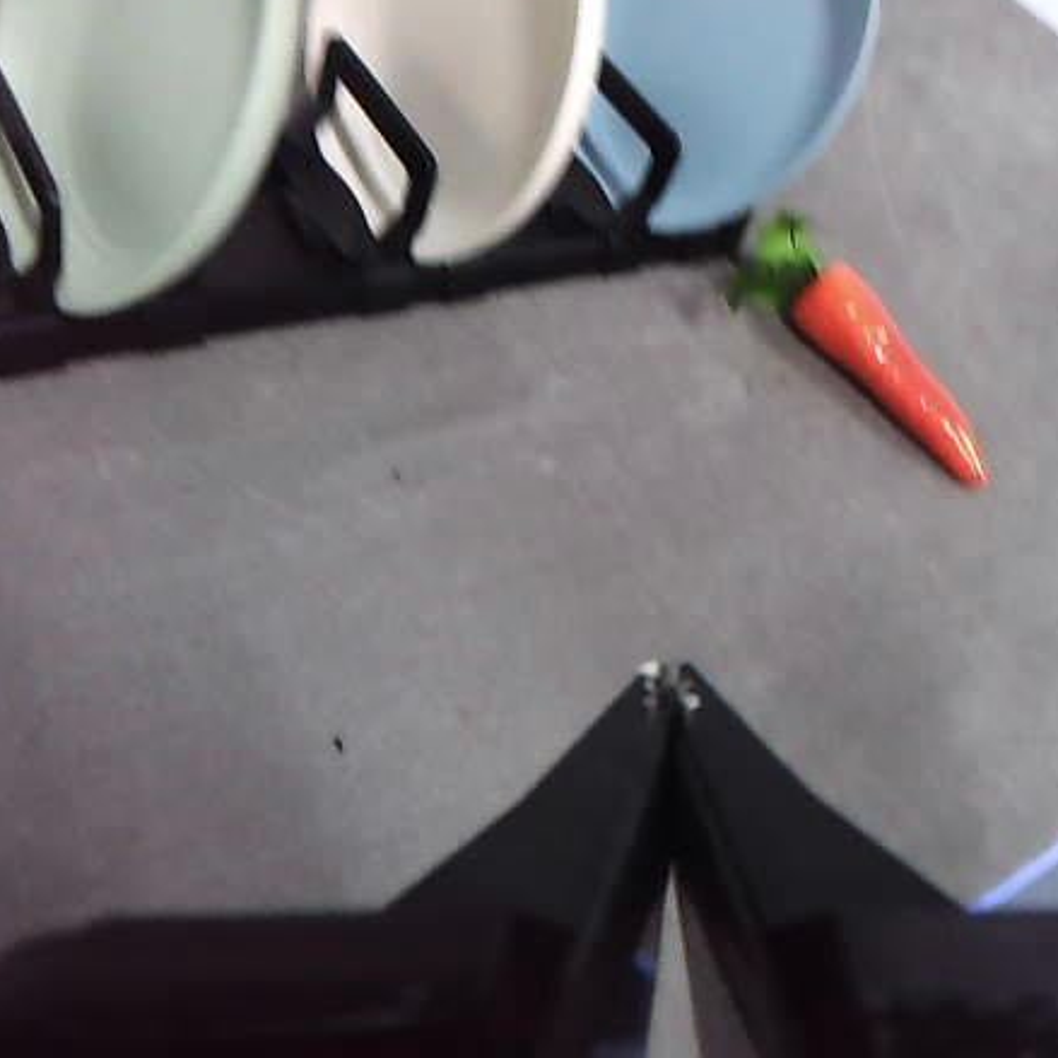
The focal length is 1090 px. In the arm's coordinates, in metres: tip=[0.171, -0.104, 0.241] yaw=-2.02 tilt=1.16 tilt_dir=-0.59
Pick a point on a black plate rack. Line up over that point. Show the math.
Black plate rack: pixel (244, 285)
Where the gripper would land: below the picture
Error right in the picture ≈ -0.121 m
Error up in the picture ≈ 0.313 m
Picture right, in the arm's axes = (cos(yaw), sin(yaw)) = (cos(-2.02), sin(-2.02)) = (-0.434, -0.901)
Picture up, in the arm's axes = (-sin(yaw), cos(yaw)) = (0.901, -0.434)
Move = error right · picture right + error up · picture up = -0.121 · (-0.434, -0.901) + 0.313 · (0.901, -0.434) = (0.335, -0.027) m
New position = tip + move = (0.171, -0.104) + (0.335, -0.027) = (0.506, -0.131) m
Length of the move = √(0.335² + (-0.027)²) = 0.336 m
Lined up before moving (within 0.02 m)? 0.336 ≥ 0.02, so no
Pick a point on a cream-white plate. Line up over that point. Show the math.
Cream-white plate: pixel (463, 61)
Where the gripper would land: below the picture
Error right in the picture ≈ -0.055 m
Error up in the picture ≈ 0.413 m
Picture right, in the arm's axes = (cos(yaw), sin(yaw)) = (cos(-2.02), sin(-2.02)) = (-0.434, -0.901)
Picture up, in the arm's axes = (-sin(yaw), cos(yaw)) = (0.901, -0.434)
Move = error right · picture right + error up · picture up = -0.055 · (-0.434, -0.901) + 0.413 · (0.901, -0.434) = (0.396, -0.130) m
New position = tip + move = (0.171, -0.104) + (0.396, -0.130) = (0.567, -0.234) m
Length of the move = √(0.396² + (-0.130)²) = 0.417 m
Lined up before moving (within 0.02 m)? 0.417 ≥ 0.02, so no
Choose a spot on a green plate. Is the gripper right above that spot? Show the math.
Green plate: pixel (131, 85)
Where the gripper would land: below the picture
Error right in the picture ≈ -0.174 m
Error up in the picture ≈ 0.347 m
Picture right, in the arm's axes = (cos(yaw), sin(yaw)) = (cos(-2.02), sin(-2.02)) = (-0.434, -0.901)
Picture up, in the arm's axes = (-sin(yaw), cos(yaw)) = (0.901, -0.434)
Move = error right · picture right + error up · picture up = -0.174 · (-0.434, -0.901) + 0.347 · (0.901, -0.434) = (0.388, 0.006) m
New position = tip + move = (0.171, -0.104) + (0.388, 0.006) = (0.559, -0.098) m
Length of the move = √(0.388² + 0.006²) = 0.388 m
Lined up (within 0.02 m)? 0.388 ≥ 0.02, so no
